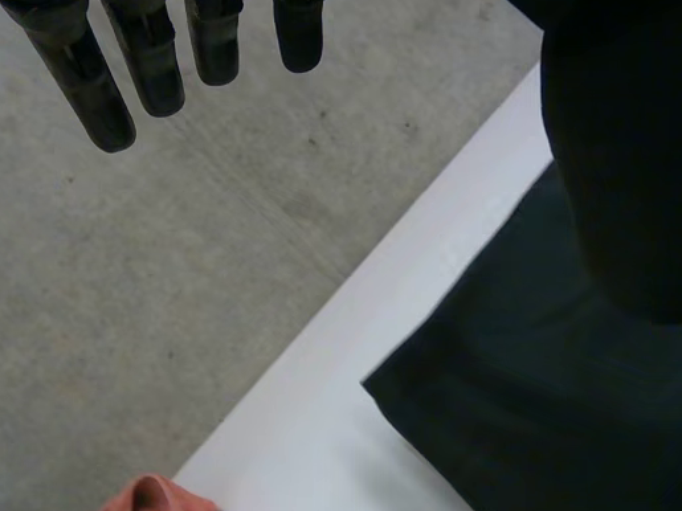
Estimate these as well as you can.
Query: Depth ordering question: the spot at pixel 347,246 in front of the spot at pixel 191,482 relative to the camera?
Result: No.
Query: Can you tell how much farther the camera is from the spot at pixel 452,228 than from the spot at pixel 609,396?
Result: 28.8 centimeters.
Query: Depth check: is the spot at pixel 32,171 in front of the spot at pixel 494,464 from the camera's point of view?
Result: No.
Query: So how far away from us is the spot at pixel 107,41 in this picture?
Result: 57.8 centimeters.
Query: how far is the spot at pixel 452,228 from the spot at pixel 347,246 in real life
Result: 19.0 centimeters.
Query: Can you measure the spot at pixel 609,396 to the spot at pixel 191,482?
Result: 45.0 centimeters.
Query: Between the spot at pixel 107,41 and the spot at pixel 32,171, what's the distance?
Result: 17.0 centimeters.
